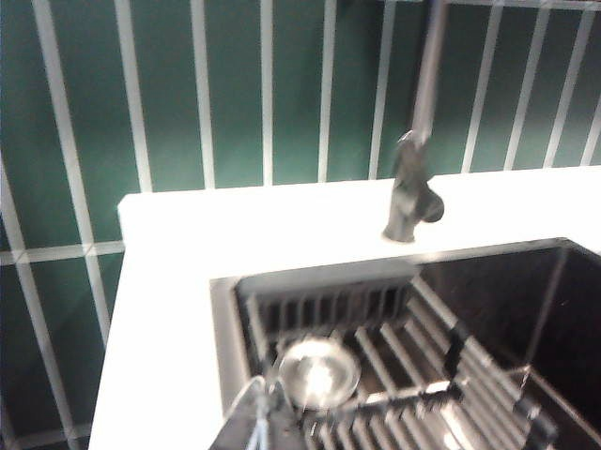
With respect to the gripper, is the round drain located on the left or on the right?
right
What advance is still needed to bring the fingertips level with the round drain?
23.4 cm
